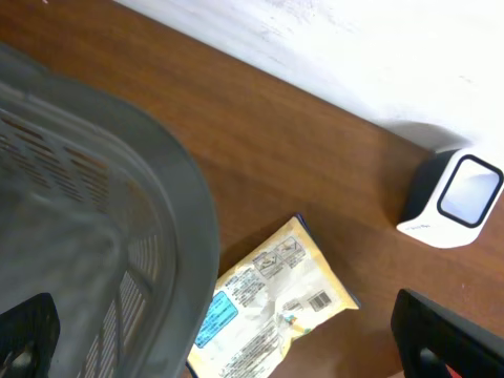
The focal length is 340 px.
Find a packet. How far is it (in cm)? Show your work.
Pixel: (281, 293)
Endpoints: (229, 270), (288, 348)
Size in the image = sqrt((288 - 229)^2 + (348 - 270)^2) = 98 px
True size: about 11.3 cm
Distance from the camera = focal length * true size / size in the image = 340 * 11.3 / 98 = 39.2 cm
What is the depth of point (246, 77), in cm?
47.7
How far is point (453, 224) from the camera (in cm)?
44.2
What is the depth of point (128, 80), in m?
0.437
